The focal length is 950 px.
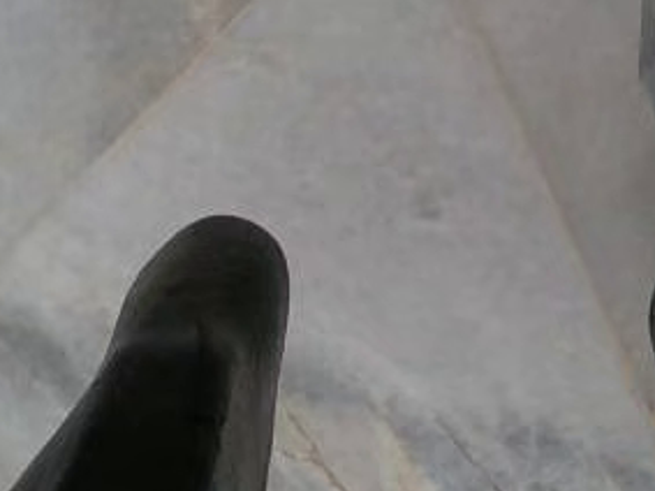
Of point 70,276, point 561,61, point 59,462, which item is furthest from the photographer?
point 70,276

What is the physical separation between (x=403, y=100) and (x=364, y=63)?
26 millimetres

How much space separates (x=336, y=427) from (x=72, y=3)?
0.821 ft

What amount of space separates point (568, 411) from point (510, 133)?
0.442 feet

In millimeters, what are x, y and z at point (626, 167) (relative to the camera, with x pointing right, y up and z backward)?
(136, 35, -419)

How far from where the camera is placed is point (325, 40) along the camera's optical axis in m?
0.45

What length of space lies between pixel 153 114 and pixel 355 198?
0.11m

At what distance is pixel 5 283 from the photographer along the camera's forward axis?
0.51 m

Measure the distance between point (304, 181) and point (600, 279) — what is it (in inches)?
5.86

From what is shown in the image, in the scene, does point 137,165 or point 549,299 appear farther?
point 137,165

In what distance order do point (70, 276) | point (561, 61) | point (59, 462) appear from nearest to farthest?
point (59, 462) < point (561, 61) < point (70, 276)

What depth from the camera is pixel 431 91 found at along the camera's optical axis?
43.7 centimetres

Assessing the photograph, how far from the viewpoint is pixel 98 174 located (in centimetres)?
48.8

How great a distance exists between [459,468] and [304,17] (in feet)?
0.76

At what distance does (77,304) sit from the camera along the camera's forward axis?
500 mm

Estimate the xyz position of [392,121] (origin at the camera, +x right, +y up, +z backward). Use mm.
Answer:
(31, 59, -444)

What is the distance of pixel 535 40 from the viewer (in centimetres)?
42.2

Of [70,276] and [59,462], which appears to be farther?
[70,276]

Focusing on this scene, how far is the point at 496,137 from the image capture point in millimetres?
432

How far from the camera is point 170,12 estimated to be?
467mm

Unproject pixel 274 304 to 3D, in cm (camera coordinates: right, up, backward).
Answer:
(-0.6, -0.6, -9.9)

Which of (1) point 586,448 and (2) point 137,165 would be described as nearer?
(1) point 586,448

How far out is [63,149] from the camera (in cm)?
49.1
